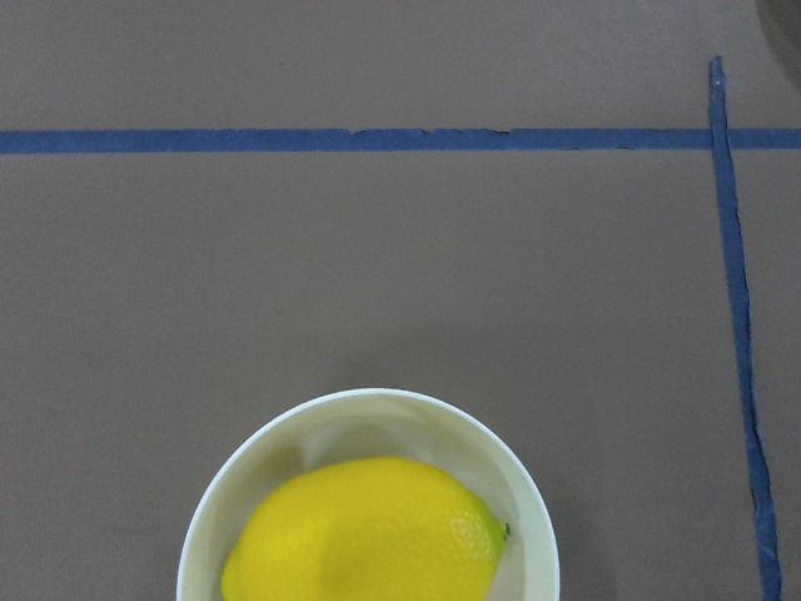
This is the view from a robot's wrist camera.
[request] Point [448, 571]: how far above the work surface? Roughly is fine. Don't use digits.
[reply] Five centimetres
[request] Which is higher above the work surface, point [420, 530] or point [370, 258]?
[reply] Point [420, 530]
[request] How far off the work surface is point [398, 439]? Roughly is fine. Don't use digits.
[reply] Two centimetres
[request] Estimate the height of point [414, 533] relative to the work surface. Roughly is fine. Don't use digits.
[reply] Five centimetres
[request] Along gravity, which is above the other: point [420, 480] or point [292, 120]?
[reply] Point [420, 480]
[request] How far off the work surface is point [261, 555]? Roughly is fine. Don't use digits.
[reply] Four centimetres
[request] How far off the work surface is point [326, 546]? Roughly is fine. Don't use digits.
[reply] Five centimetres
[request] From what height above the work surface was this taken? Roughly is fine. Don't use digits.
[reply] Twenty-four centimetres
